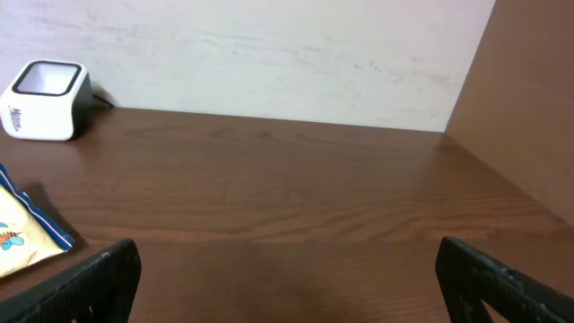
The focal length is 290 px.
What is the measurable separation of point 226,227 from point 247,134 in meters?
0.243

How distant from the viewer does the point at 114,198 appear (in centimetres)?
33.9

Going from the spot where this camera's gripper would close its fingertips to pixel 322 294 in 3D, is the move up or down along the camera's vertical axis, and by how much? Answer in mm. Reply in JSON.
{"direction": "down", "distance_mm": 90}

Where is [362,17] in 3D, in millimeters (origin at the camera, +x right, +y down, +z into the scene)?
(145, -263, 534)

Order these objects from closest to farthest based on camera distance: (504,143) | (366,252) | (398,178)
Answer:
(366,252) < (398,178) < (504,143)

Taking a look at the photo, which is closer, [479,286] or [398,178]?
[479,286]

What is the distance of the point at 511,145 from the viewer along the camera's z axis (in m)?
0.525

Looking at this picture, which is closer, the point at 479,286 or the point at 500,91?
the point at 479,286

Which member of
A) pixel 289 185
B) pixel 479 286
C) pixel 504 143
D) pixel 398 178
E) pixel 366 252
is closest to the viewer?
pixel 479 286

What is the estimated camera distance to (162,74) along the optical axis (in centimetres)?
53.4

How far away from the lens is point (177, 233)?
30.8cm

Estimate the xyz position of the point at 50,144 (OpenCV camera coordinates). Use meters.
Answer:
(-0.337, -0.022, 0.415)

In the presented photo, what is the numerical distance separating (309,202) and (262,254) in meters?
0.111

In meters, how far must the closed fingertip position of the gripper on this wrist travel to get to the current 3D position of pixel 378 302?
0.218

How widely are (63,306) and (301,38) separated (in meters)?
0.546

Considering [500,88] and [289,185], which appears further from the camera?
[500,88]

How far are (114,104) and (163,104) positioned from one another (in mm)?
90

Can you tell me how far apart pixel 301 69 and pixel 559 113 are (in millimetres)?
426

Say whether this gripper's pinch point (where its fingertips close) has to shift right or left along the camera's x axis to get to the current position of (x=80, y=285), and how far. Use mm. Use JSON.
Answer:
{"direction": "left", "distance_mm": 48}

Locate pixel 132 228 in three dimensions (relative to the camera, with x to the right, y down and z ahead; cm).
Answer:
(-16.0, 7.2, 30.5)

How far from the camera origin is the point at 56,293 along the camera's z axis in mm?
62

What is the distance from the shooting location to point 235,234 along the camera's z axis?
12.52 inches

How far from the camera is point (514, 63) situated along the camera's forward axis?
52.1cm

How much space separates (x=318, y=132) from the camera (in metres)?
0.583

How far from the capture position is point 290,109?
1.985 feet

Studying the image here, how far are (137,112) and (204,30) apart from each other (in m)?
0.197

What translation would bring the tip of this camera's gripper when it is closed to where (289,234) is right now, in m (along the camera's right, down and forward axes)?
(0.006, 0.049, 0.235)
